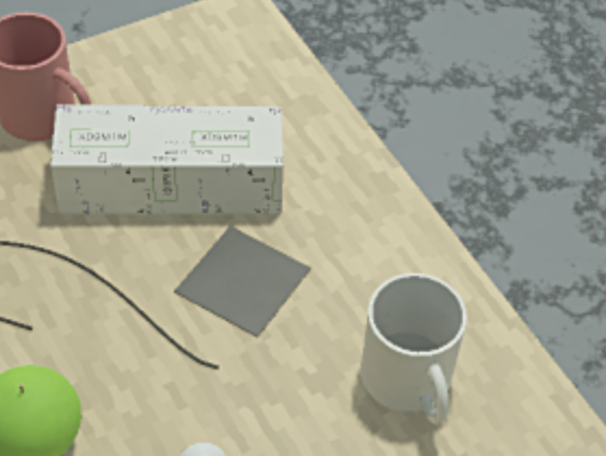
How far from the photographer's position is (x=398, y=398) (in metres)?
1.075

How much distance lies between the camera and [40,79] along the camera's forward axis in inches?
47.03

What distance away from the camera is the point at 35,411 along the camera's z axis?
1002 millimetres

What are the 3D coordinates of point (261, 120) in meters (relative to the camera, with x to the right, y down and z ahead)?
(-0.037, -0.098, 1.191)

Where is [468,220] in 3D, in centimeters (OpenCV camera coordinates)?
(31.0, -1.5, 241.2)

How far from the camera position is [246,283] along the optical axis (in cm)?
116.2

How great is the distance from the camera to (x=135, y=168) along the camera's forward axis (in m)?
1.156

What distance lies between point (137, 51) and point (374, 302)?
1.410 ft

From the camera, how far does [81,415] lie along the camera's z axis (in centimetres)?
103.9

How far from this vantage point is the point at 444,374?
105.9cm

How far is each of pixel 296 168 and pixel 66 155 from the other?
220 mm

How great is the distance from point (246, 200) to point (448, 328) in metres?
0.232

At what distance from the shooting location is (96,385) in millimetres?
1098
